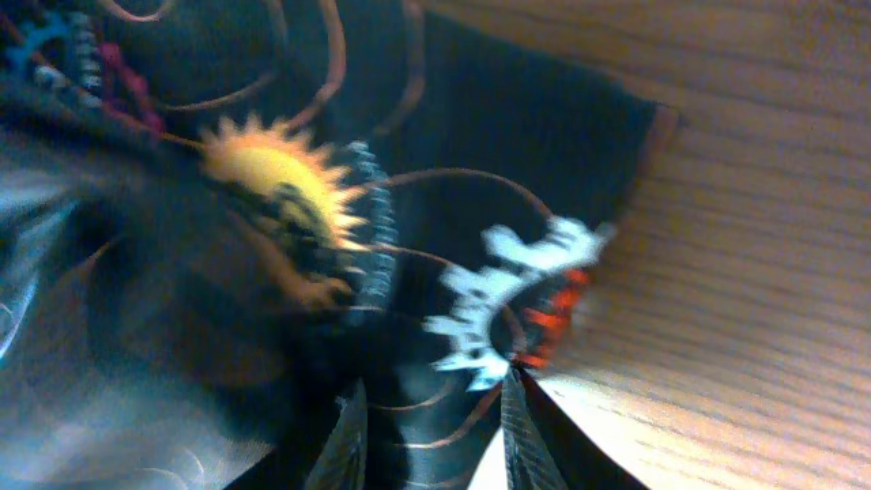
Should the robot move its gripper left or right to line up with the sun emblem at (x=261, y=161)? Left
Should the gripper move to the right or to the left in order to line up with the black garment at (x=521, y=117)? Right
